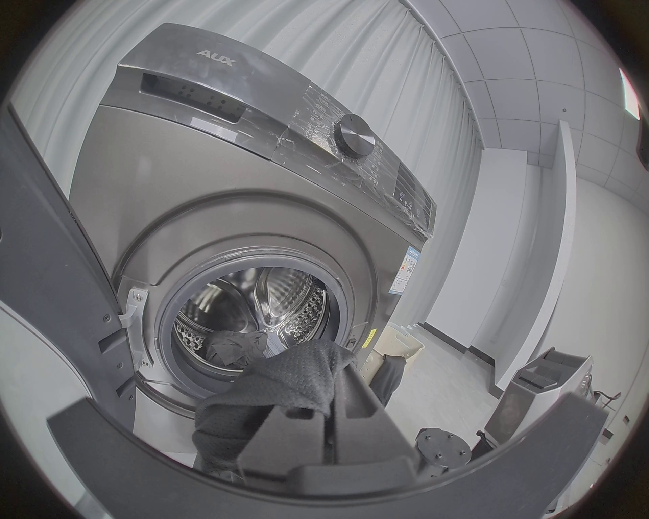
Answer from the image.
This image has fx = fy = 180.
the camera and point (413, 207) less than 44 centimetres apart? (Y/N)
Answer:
Y
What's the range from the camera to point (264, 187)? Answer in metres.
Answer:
Its depth is about 0.175 metres.
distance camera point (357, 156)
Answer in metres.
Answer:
About 0.200 metres.
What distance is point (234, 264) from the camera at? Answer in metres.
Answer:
Around 0.187 metres.
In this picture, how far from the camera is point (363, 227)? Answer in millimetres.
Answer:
261 millimetres.
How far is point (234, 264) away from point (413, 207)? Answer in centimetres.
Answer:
I get 31.5 centimetres.
